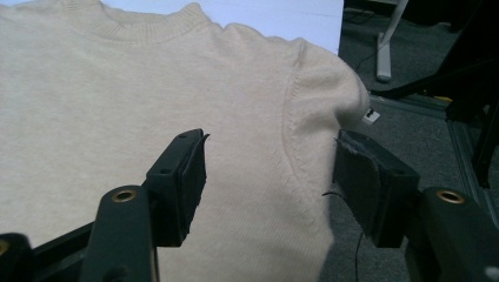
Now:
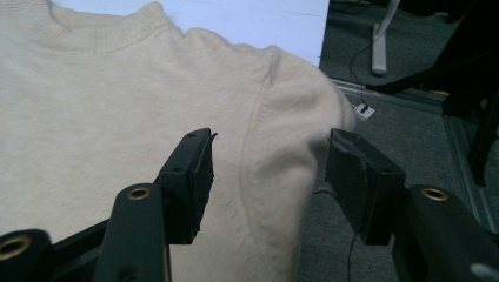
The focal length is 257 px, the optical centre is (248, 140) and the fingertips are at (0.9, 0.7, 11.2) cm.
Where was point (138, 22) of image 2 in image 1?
[181, 19]
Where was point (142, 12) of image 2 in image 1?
[185, 11]
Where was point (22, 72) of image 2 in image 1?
[89, 58]
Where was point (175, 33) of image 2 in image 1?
[216, 27]
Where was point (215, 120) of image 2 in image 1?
[257, 95]
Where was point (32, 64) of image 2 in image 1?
[96, 51]
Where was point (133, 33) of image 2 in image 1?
[178, 28]
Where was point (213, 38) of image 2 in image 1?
[249, 31]
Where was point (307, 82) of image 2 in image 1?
[330, 67]
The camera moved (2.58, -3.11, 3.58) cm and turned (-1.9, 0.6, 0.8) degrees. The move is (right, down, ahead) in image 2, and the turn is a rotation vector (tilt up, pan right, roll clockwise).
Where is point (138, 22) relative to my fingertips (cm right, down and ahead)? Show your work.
Same point in image 1: (181, 19)
Lens distortion: small
Without the rotation = (181, 19) rotated by (1.9, -0.6, -0.8) degrees = (175, 9)
Shift in x = 175 - 138 = 37 px
Pixels from centre = 175 - 248 = -73 px
Depth = (focal length * move right - pixels from centre * move ahead) / shift = (257 * 2.58 - (-73) * 3.58) / 37 = (663.06 - (-261.34)) / 37 = 924.4 / 37 = 25.0 cm
Right of the camera ~ -10.9 cm
Down from the camera ~ -11.6 cm
Offset = (right, down, depth) - fingertips = (-10.9, -11.6, 25.0) - (0.9, 0.7, 11.2) = (-11.8, -12.3, 13.8) cm
Between the fingers? no
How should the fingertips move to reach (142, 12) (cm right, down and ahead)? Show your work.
Same point in image 1: (185, 11)
Lens distortion: small
Without the rotation = (185, 11) rotated by (1.9, -0.6, -0.8) degrees = (179, 1)
Shift in x = 179 - 142 = 37 px
Pixels from centre = 179 - 248 = -69 px
Depth = (focal length * move right - pixels from centre * move ahead) / shift = (257 * 2.58 - (-69) * 3.58) / 37 = (663.06 - (-247.02)) / 37 = 910.08 / 37 = 24.6 cm
Right of the camera ~ -10.3 cm
Down from the camera ~ -12.5 cm
Offset = (right, down, depth) - fingertips = (-10.3, -12.5, 24.6) - (0.9, 0.7, 11.2) = (-11.2, -13.2, 13.4) cm
Between the fingers? no
